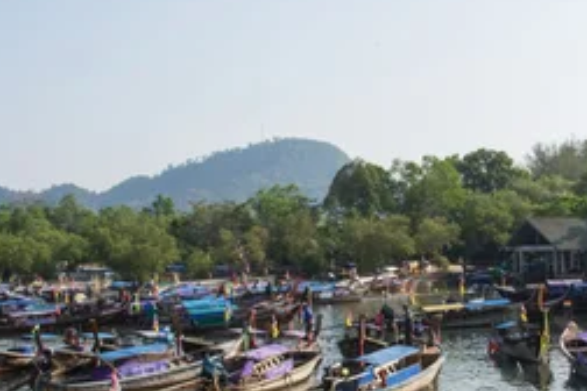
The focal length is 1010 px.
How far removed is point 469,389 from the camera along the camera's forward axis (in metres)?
37.2

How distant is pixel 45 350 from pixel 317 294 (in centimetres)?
3477

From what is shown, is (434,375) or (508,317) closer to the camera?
(434,375)

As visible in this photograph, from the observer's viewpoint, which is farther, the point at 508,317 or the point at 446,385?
the point at 508,317

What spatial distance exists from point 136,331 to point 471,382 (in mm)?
27639

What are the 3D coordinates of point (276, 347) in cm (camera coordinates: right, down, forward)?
(-69, 612, 4067)

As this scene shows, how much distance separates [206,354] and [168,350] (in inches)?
69.6

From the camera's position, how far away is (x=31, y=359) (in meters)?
46.7

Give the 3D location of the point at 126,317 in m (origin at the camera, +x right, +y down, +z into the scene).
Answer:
(-10.52, 7.89, 66.36)

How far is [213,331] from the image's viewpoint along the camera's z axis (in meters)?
59.0

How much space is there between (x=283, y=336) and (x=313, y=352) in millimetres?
7142

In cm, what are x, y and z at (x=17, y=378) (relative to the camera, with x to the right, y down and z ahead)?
(-1211, 818, 4650)

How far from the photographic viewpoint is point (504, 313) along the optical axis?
58.0 m

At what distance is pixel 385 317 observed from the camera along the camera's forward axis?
158 feet

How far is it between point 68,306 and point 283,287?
15.3 meters

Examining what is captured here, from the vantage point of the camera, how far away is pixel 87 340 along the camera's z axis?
167 feet

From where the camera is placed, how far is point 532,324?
4772cm

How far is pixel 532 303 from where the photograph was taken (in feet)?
183

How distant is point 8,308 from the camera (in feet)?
237

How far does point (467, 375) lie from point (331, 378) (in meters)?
6.90
